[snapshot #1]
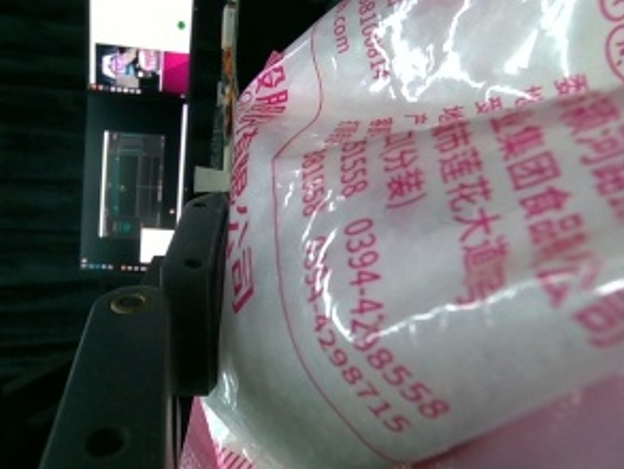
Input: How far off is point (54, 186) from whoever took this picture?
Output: About 189cm
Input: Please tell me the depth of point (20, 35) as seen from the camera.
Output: About 179cm
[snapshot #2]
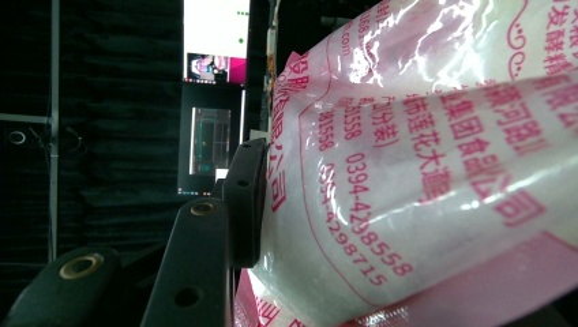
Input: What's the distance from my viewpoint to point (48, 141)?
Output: About 198cm
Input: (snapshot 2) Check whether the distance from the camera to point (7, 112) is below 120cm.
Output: No
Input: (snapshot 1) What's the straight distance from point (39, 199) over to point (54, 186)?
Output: About 9cm
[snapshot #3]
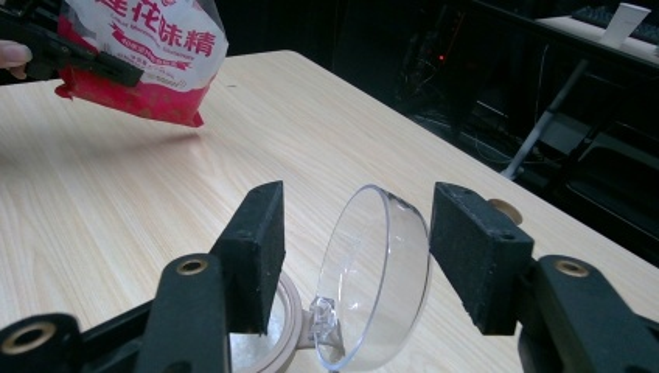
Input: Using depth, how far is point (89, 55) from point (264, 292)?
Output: About 34cm
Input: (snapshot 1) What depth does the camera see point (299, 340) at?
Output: About 8cm
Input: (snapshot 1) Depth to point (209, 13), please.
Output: About 168cm
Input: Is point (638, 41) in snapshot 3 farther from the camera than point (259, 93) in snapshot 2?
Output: No
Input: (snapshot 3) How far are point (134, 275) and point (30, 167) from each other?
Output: About 19cm
